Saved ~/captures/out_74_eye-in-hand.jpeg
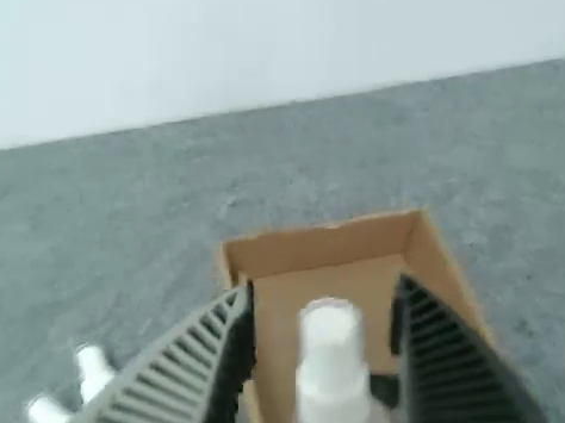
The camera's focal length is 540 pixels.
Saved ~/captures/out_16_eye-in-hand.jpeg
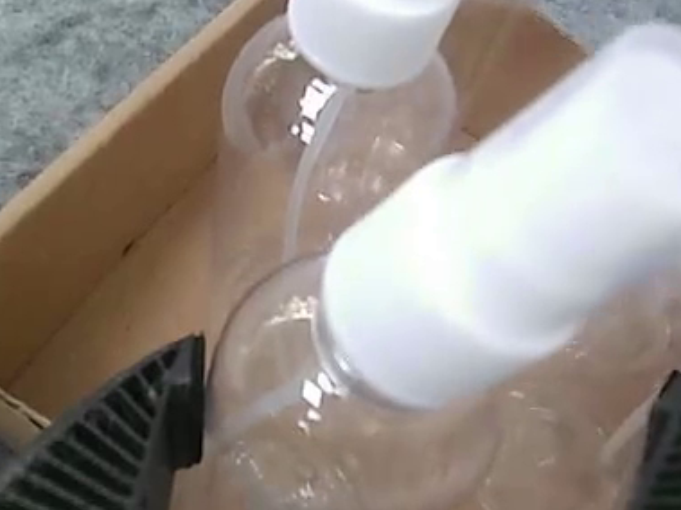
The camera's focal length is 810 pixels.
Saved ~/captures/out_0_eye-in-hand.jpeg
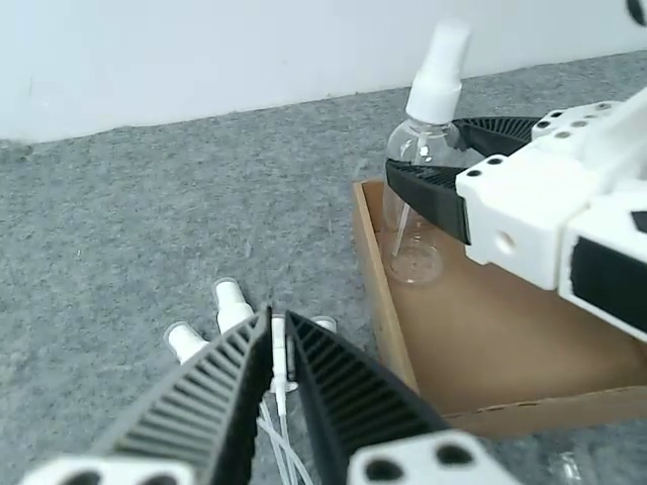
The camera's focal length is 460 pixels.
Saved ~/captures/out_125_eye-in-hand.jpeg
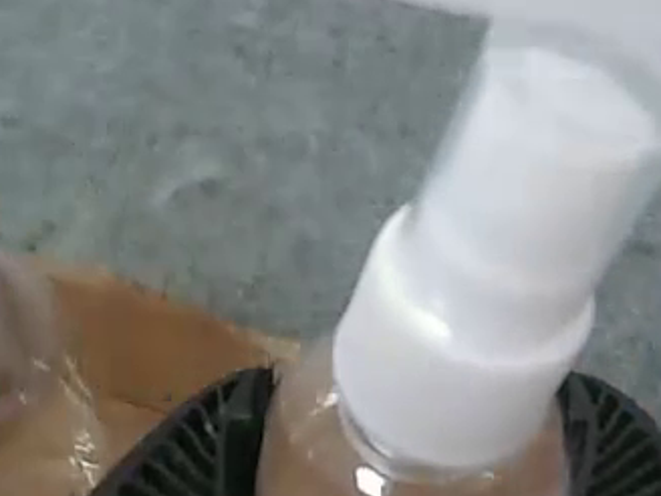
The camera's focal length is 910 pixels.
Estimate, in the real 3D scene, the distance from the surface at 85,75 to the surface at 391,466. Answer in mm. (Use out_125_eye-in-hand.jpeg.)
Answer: 271
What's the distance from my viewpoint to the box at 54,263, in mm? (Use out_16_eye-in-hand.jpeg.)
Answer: 185
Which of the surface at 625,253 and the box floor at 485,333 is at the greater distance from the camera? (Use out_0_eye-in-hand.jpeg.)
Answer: box floor at 485,333
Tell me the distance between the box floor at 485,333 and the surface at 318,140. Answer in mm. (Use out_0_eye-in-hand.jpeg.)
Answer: 245
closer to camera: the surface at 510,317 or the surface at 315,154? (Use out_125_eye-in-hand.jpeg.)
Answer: surface at 510,317
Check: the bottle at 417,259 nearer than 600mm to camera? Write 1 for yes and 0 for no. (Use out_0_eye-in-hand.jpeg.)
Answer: 1
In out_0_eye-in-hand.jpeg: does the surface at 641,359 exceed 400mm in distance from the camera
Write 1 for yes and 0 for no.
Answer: 0
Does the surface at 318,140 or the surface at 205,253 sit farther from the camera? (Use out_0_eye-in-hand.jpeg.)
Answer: surface at 318,140
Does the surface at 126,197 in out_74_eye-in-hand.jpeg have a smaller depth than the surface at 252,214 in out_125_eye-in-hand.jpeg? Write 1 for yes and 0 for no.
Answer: 0
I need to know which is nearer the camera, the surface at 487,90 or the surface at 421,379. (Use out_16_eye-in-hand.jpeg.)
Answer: surface at 421,379
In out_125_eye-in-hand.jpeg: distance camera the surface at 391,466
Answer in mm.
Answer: 117
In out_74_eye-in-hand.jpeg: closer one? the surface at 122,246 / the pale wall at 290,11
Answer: surface at 122,246
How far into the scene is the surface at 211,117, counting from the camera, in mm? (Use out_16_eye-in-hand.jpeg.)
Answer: 221
